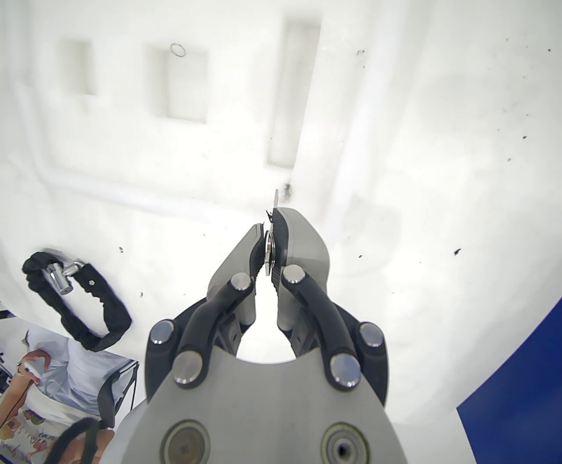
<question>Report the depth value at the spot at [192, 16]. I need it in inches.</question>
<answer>5.0 inches</answer>
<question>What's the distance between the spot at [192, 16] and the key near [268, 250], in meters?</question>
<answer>0.160 meters</answer>
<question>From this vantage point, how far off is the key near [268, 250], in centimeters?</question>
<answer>11.5 centimeters</answer>
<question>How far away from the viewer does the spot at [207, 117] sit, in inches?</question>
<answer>6.1 inches</answer>
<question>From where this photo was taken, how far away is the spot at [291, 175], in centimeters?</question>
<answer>16.2 centimeters</answer>
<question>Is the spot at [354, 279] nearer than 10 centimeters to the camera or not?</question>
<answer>no</answer>
